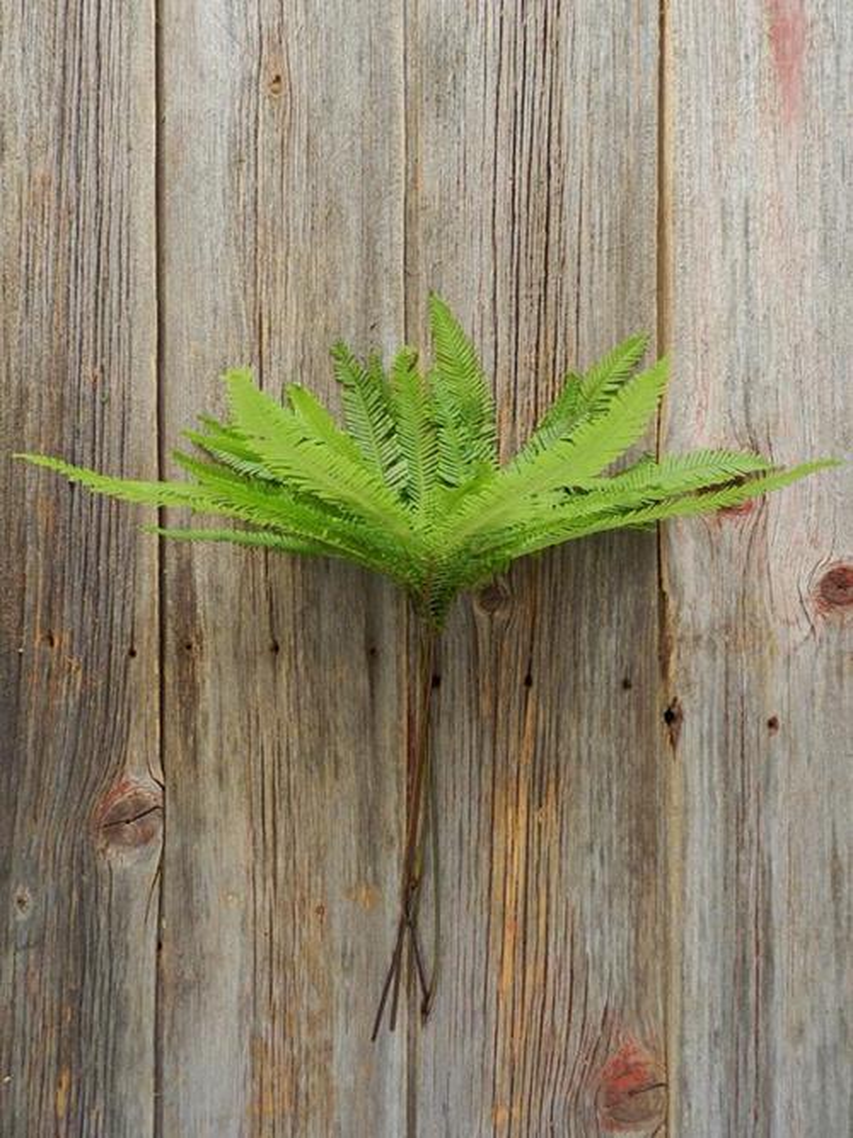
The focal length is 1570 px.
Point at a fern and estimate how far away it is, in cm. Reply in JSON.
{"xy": [435, 493], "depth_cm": 88.8}
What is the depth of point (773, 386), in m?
1.04
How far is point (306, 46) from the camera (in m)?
1.05
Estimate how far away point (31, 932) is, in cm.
104.4
